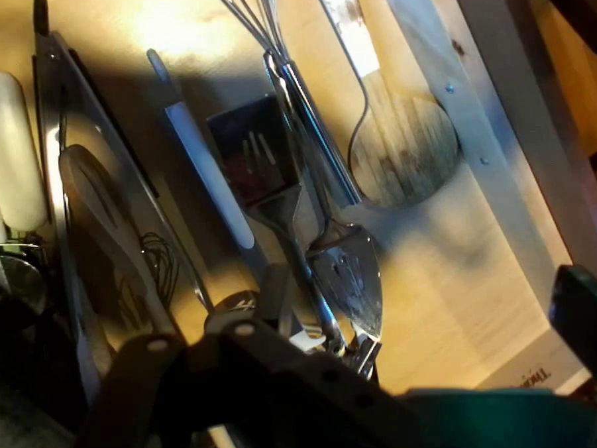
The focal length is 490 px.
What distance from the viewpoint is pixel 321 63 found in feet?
1.29

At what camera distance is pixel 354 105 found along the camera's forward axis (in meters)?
0.41

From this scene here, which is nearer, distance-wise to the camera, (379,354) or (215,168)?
(215,168)

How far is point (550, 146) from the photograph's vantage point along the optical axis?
351 millimetres

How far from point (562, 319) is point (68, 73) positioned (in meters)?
0.33

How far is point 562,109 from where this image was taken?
1.085ft

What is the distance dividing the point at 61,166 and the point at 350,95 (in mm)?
227

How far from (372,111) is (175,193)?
17.7cm

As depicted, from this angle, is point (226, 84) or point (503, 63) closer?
point (503, 63)

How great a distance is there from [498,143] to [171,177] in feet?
0.86

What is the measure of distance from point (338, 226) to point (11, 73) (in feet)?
0.89

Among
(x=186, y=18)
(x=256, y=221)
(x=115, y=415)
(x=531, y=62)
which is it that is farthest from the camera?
(x=256, y=221)

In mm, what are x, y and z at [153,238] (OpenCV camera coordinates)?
(-115, 12, 395)

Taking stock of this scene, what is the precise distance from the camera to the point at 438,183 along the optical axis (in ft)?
1.46

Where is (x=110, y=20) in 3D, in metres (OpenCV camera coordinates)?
(-0.132, -0.144, 0.354)

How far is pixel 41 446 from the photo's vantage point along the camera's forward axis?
267 mm

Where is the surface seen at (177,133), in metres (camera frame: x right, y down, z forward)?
(-0.089, -0.067, 0.368)

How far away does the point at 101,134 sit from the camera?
1.148 feet

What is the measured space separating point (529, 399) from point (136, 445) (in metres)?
0.07

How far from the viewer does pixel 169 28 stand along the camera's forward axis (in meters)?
0.36

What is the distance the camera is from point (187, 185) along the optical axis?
0.39 m

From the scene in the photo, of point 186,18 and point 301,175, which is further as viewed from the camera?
point 301,175

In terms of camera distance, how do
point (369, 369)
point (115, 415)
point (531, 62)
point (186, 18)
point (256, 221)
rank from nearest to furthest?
point (115, 415) → point (531, 62) → point (186, 18) → point (256, 221) → point (369, 369)
